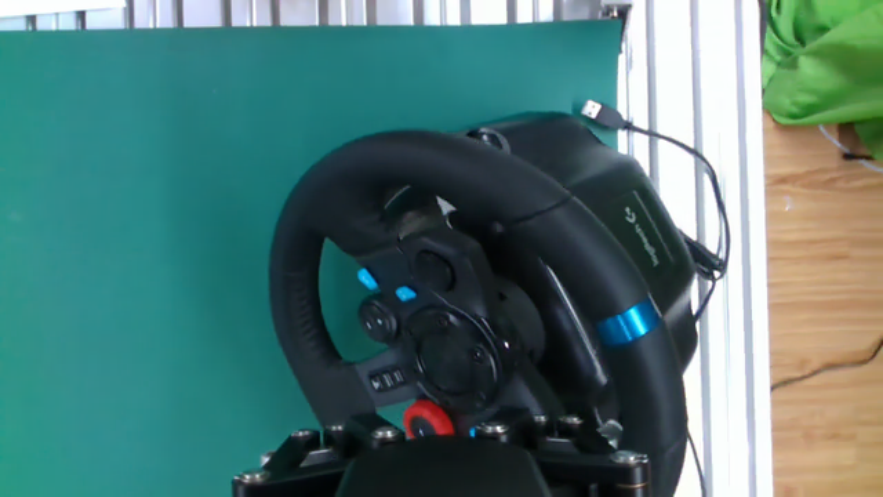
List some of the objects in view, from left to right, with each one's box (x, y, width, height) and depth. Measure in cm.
green fabric: [0, 22, 621, 475]; 51.7 cm
black racing steering wheel: [270, 131, 417, 365]; 35.8 cm
black USB cable: [582, 101, 149, 221]; 52.9 cm
green fabric: [763, 0, 120, 159]; 132.3 cm

